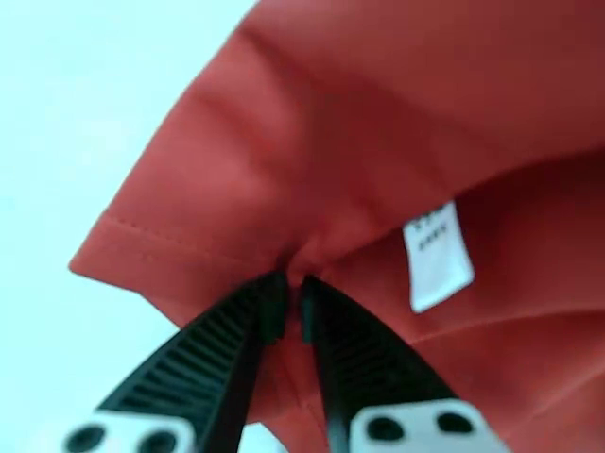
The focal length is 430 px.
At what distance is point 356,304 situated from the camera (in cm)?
11.2

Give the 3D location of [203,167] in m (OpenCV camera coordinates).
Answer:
(-0.025, -0.016, 0.110)

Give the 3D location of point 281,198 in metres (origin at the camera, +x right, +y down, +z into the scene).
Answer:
(-0.006, -0.008, 0.116)

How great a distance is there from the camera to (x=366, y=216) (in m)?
0.12

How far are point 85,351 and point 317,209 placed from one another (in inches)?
3.28

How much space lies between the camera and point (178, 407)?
81 mm

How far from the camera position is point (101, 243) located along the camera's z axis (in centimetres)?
11.5

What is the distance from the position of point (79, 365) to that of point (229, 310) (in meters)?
0.06

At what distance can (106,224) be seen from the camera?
0.11 metres

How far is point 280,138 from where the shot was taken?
10.8 centimetres

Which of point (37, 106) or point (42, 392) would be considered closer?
point (37, 106)

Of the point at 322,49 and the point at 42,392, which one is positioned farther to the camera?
the point at 42,392

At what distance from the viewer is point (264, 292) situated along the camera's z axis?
0.386ft

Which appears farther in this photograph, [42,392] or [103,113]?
[42,392]

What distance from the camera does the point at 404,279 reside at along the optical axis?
130 millimetres

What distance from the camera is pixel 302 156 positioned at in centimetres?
11.1

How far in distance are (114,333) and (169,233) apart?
0.128 feet

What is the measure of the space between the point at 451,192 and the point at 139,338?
10.2 cm

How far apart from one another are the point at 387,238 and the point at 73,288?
9.0 centimetres

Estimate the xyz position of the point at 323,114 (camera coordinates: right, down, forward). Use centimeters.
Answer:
(0.5, -2.8, 10.7)
